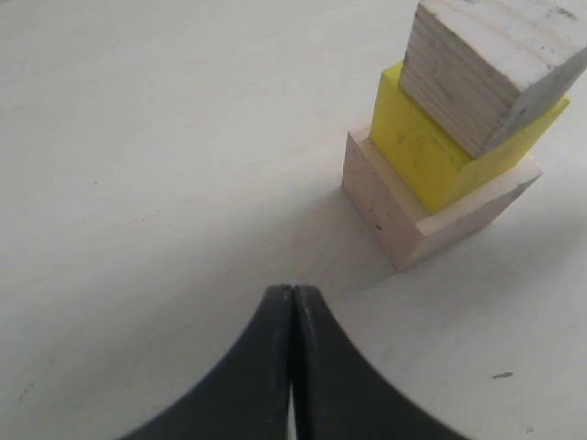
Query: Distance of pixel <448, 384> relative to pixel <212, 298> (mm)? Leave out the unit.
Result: 162
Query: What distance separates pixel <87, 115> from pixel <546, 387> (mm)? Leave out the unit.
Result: 384
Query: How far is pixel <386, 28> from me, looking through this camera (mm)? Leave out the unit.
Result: 396
